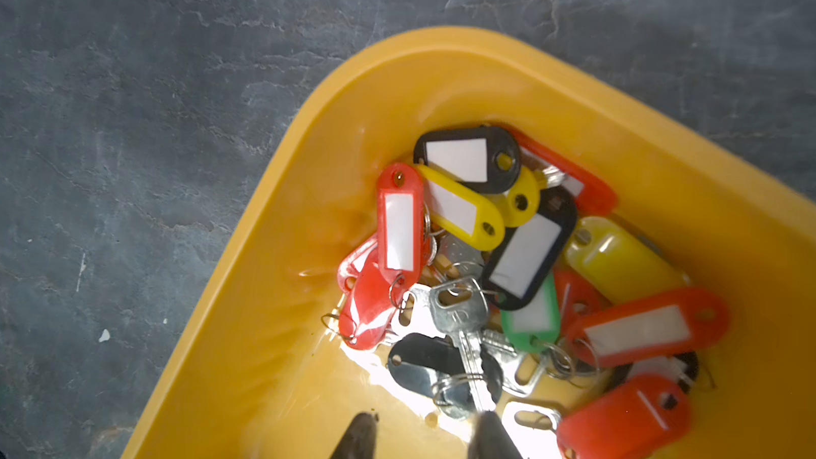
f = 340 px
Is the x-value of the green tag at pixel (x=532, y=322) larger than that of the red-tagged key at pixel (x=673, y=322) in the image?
no
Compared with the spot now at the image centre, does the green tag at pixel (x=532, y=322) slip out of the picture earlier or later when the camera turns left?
earlier
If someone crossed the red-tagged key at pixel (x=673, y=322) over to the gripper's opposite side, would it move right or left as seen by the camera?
left
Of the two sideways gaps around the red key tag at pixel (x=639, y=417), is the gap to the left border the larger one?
yes
